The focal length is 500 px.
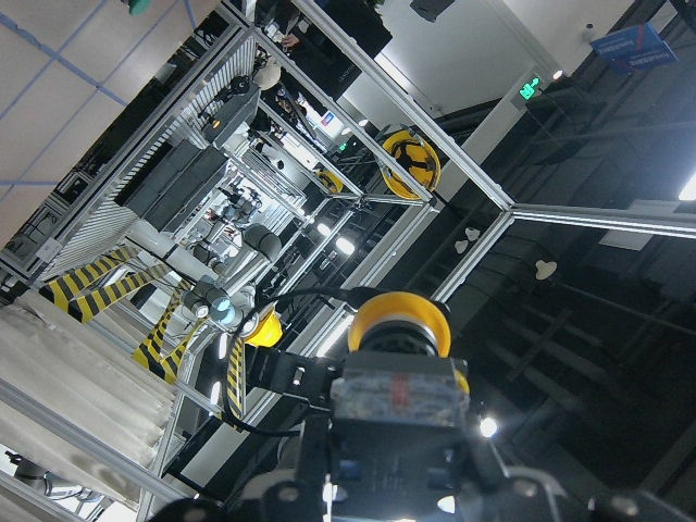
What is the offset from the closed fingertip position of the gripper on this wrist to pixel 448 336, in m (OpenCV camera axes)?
(0.025, -0.029, 0.034)

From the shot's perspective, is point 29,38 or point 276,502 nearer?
point 276,502

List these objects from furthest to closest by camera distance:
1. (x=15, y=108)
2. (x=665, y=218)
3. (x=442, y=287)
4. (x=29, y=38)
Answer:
(x=442, y=287)
(x=665, y=218)
(x=15, y=108)
(x=29, y=38)

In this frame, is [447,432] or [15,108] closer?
[447,432]

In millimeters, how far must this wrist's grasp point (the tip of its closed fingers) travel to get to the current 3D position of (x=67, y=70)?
859

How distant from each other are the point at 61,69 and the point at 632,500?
90.4 cm

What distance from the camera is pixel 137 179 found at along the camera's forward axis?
6.462ft

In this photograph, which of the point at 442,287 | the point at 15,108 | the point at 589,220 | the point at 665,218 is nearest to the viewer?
the point at 15,108

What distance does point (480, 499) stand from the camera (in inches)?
4.68

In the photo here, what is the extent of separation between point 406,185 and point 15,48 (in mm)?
1562

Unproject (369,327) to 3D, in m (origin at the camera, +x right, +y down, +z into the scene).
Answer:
(0.007, 0.024, 0.184)

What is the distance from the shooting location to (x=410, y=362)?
5.95 inches

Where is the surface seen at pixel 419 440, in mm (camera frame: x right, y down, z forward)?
(17, 45, 126)

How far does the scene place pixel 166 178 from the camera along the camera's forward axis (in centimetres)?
193.5

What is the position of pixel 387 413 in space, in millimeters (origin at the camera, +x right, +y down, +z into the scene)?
(9, 38, 129)

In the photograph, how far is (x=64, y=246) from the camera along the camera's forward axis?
175.8 centimetres

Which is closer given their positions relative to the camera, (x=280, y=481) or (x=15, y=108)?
(x=280, y=481)

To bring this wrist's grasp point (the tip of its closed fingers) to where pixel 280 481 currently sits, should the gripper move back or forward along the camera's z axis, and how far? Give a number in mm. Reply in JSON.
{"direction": "back", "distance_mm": 44}

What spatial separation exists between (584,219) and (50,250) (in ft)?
5.482

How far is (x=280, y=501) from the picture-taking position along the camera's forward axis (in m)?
0.108

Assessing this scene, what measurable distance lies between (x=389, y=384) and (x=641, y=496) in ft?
0.205

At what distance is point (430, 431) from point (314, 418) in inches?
1.84

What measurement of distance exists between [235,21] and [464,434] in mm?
1856

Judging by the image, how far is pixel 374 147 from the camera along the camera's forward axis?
1.854 meters

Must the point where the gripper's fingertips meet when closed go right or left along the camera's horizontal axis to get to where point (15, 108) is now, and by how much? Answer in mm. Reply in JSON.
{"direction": "left", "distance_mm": 507}

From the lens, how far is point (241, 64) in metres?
2.052

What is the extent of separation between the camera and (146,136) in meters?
1.696
